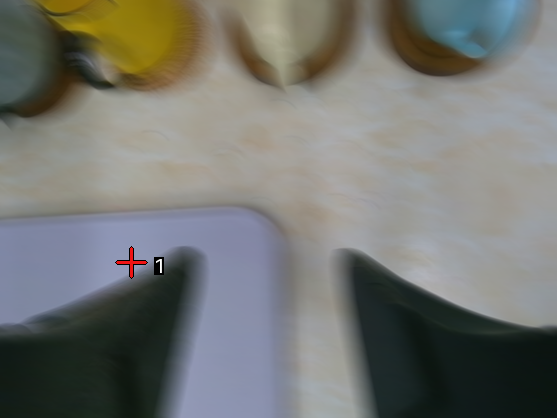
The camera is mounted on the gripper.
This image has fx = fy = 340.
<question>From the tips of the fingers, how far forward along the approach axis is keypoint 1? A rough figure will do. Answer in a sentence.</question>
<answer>Along where the gripper points, the separation between its tips and keypoint 1 is 7 centimetres.</answer>
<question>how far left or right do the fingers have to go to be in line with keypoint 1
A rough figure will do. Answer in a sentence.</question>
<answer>In the left-right direction, keypoint 1 is displaced from the claw by 12 centimetres left.</answer>
